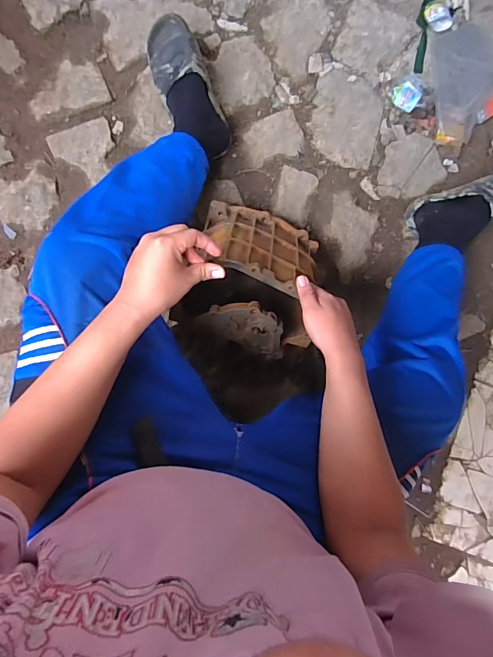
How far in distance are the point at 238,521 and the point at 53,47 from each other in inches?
43.37

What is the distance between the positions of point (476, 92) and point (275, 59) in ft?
1.68

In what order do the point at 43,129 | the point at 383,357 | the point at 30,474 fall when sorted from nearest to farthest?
the point at 30,474 < the point at 383,357 < the point at 43,129

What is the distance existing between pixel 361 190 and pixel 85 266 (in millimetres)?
728

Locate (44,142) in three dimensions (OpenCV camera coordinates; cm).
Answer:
(-46.4, -42.6, 91.9)

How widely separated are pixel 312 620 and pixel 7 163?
1036mm

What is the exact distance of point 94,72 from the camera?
0.94 meters

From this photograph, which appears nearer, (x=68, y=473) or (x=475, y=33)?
(x=68, y=473)

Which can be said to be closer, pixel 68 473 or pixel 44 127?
pixel 68 473

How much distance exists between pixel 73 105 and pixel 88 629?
1.03 meters

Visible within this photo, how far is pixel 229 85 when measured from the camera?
0.97 metres

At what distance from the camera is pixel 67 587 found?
25.5cm

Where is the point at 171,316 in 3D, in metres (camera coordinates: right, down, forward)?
(-0.148, -0.023, 0.788)

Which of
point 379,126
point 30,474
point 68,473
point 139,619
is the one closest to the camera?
point 139,619

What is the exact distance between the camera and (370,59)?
1.01m

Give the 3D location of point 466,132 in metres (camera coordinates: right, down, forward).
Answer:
(0.556, -0.496, 1.014)

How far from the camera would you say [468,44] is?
1.02m

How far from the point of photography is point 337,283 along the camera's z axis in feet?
3.23

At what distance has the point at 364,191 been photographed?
39.47 inches

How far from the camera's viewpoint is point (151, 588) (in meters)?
0.27

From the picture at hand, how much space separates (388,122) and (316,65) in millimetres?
229

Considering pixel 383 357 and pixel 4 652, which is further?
pixel 383 357

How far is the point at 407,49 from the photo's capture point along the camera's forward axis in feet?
3.32
